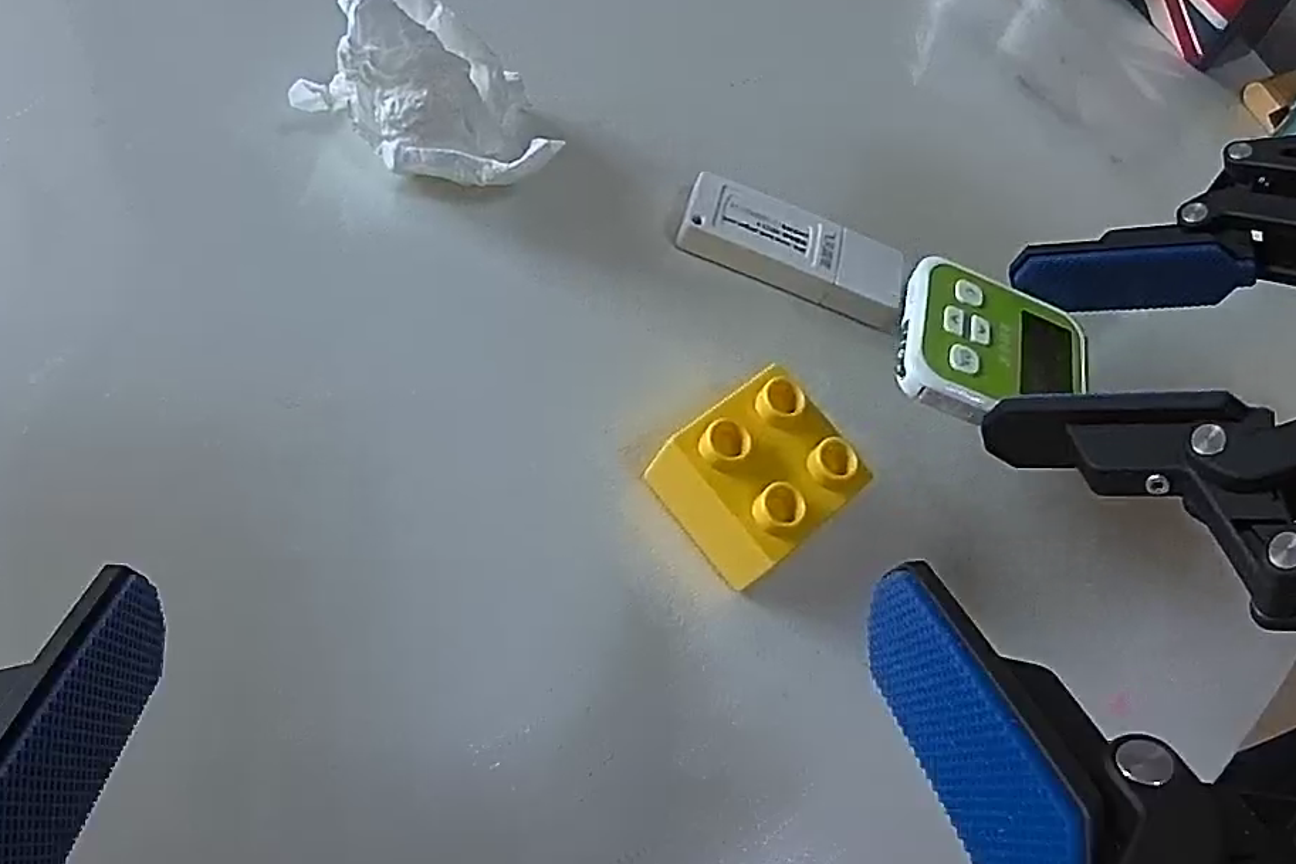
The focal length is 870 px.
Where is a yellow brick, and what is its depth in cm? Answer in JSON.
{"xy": [755, 475], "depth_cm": 15.8}
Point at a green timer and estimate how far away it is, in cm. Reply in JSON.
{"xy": [975, 341], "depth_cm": 16.6}
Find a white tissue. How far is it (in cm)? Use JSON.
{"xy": [423, 84], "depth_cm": 18.7}
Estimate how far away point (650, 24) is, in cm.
24.9
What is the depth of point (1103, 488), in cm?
13.6
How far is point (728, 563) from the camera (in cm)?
16.1
